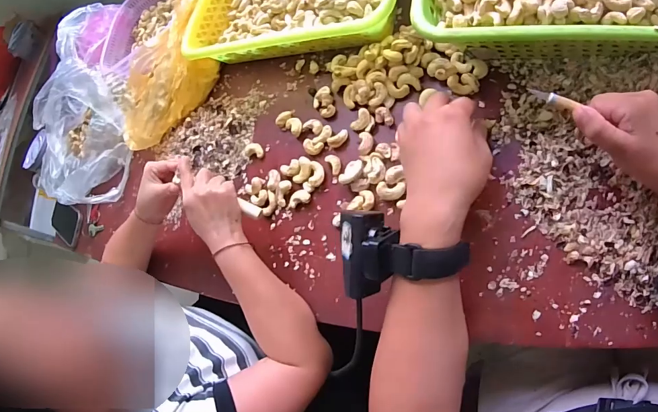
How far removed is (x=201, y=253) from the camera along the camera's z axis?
52.4cm

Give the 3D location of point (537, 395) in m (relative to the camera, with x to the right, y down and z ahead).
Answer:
(0.217, 0.215, 0.378)

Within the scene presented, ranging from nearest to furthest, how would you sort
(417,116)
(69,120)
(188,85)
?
(417,116), (188,85), (69,120)

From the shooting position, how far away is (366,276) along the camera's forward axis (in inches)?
12.66

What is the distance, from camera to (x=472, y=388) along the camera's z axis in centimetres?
47.4

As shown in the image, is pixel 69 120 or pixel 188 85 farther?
pixel 69 120

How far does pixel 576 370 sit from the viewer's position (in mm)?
387

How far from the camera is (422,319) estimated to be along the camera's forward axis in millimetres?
305

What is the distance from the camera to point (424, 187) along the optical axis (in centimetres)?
30.5

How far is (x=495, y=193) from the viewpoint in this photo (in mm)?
363

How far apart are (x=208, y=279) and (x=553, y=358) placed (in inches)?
16.83

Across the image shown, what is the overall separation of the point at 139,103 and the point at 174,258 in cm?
27.6

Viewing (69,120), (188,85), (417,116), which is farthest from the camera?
(69,120)

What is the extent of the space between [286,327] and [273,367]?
43 mm

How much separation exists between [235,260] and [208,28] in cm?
36.3

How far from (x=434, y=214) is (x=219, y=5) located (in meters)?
0.494

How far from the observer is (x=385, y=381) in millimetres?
316

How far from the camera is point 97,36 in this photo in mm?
773

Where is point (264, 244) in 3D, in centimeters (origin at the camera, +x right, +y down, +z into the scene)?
(-7.6, 4.5, 48.2)

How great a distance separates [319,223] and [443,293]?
0.599ft

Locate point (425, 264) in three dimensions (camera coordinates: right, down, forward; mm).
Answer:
(70, 44, 298)
